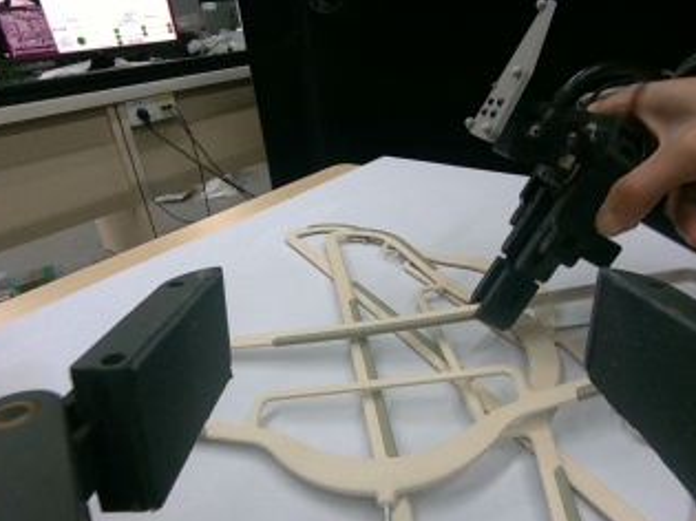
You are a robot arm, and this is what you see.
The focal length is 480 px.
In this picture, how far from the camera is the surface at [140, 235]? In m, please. 1.771 meters.
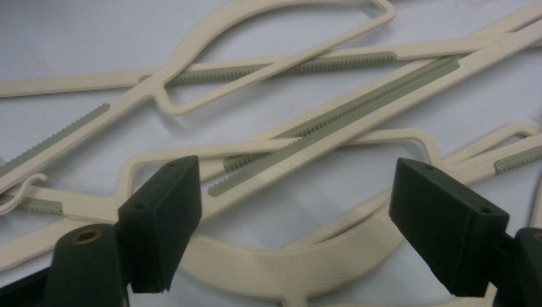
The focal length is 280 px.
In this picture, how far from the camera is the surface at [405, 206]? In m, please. 0.087 meters.
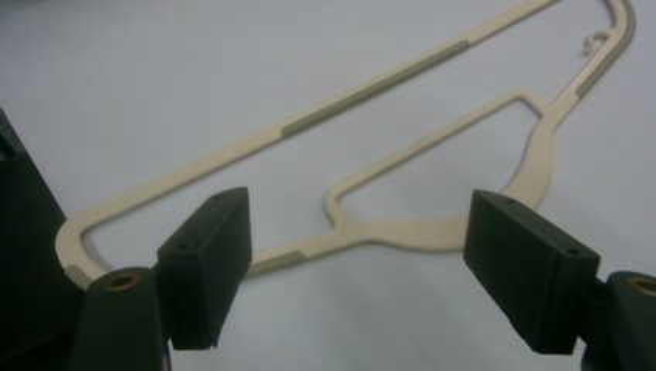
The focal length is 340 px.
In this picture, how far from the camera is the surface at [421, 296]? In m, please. 0.168 meters.
